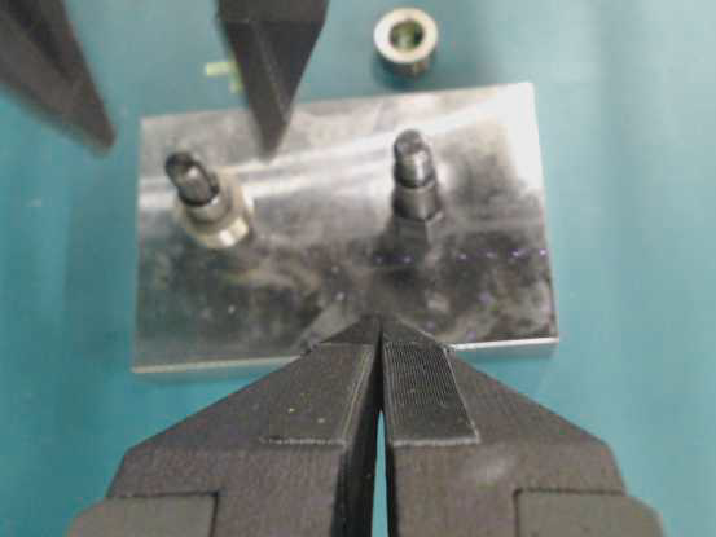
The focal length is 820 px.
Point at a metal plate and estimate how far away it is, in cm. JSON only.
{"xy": [326, 262], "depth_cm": 29.4}
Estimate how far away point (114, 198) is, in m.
0.331
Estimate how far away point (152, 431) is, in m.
0.305
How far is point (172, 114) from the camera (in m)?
0.339
